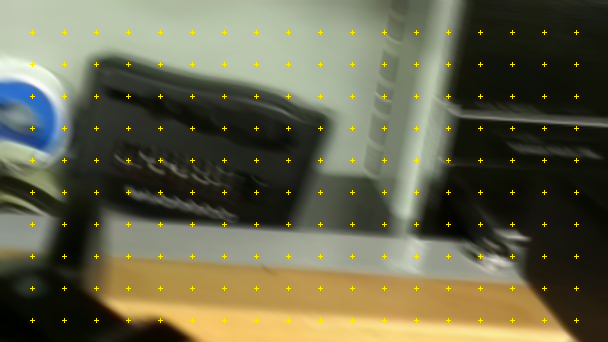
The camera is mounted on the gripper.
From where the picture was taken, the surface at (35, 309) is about 10 centimetres away.
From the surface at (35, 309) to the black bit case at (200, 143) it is 33 centimetres.
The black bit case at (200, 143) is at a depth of 43 centimetres.
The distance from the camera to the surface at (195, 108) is 43 centimetres.
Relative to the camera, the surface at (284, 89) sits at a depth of 45 centimetres.
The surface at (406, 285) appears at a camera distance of 35 centimetres.
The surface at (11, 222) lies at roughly 37 centimetres from the camera.
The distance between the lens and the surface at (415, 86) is 42 centimetres.
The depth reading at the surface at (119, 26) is 42 centimetres.
